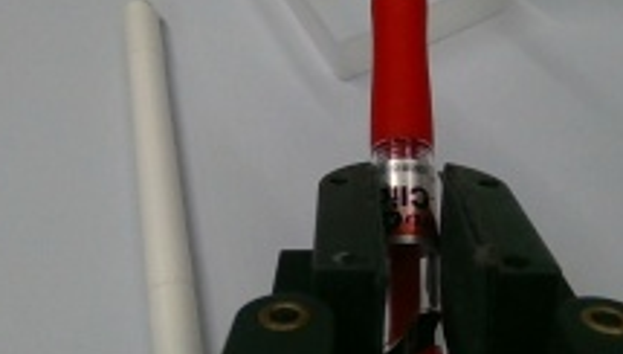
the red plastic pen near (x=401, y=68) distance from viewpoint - 98 mm
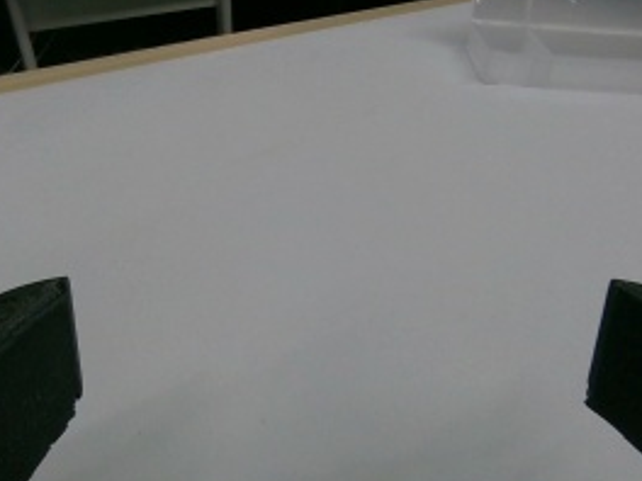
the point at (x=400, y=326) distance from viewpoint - 190 mm
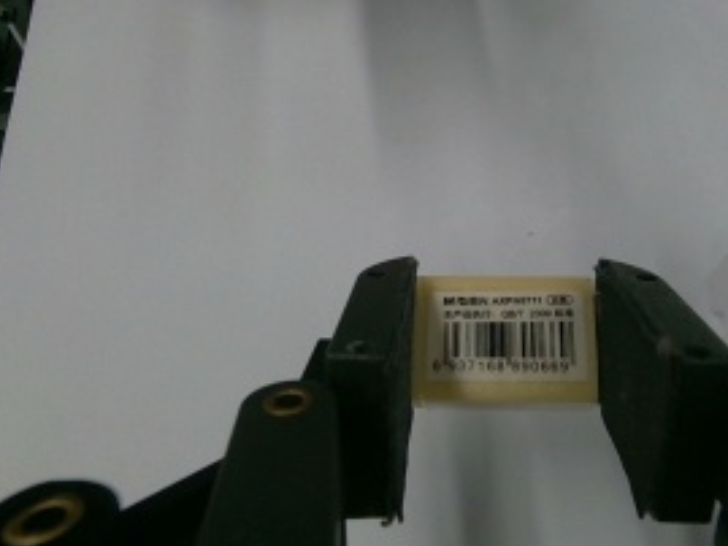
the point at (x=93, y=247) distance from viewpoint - 186 mm
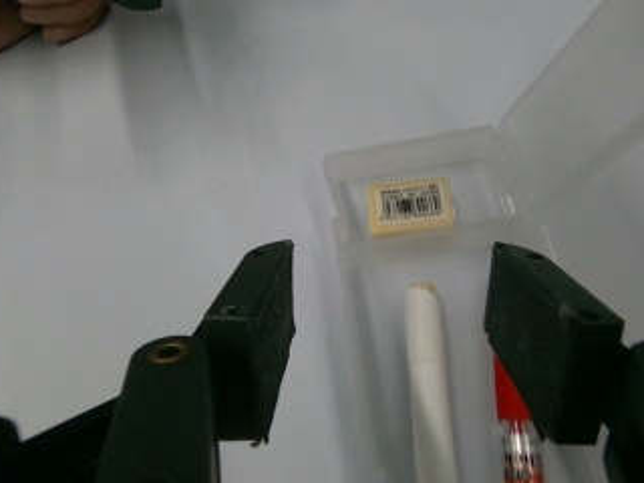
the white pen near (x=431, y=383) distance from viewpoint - 145 mm
